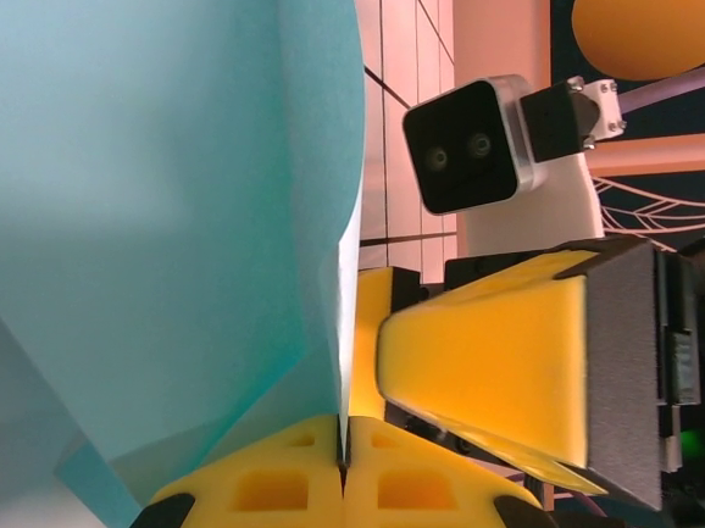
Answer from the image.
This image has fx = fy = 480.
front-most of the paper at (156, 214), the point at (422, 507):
the point at (422, 507)
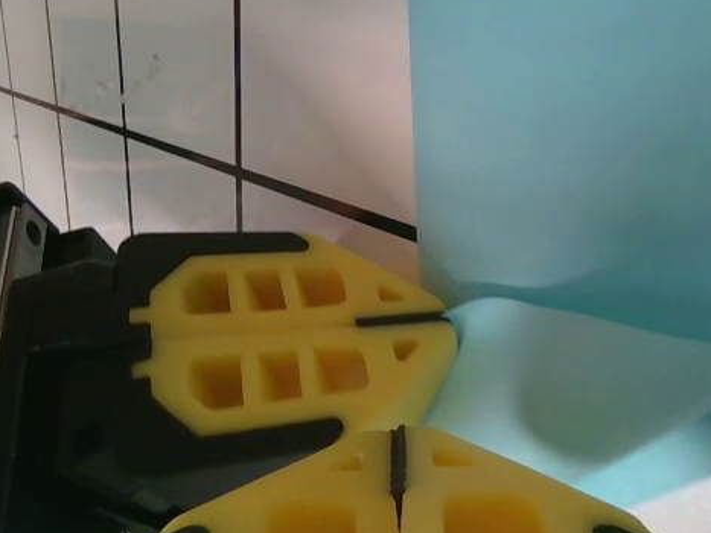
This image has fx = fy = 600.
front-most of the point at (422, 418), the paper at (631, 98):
the paper at (631, 98)
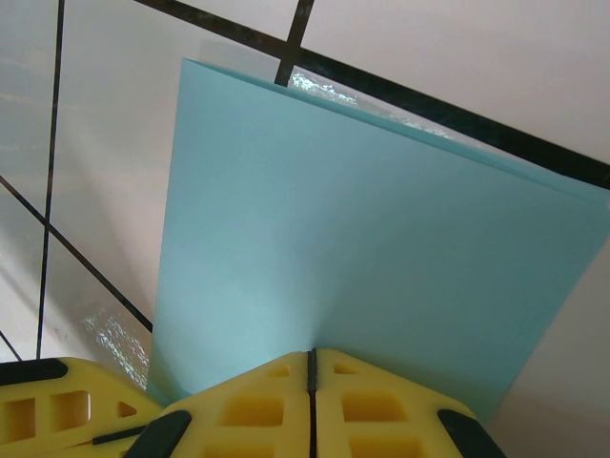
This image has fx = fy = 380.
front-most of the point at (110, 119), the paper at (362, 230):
the paper at (362, 230)
